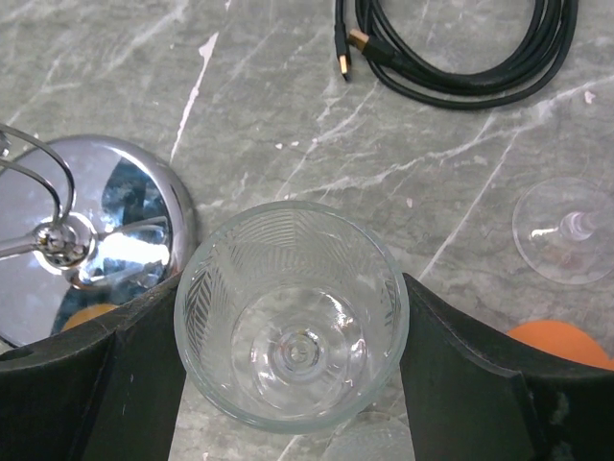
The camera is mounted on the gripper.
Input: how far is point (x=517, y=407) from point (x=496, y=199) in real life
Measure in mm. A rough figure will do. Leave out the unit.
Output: 229
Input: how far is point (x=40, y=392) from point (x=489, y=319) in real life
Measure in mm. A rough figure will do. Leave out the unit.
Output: 244
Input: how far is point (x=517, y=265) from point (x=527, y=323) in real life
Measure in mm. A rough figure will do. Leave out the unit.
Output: 35
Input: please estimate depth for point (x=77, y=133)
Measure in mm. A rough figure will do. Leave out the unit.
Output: 292
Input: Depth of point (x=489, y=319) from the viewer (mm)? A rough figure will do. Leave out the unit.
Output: 251
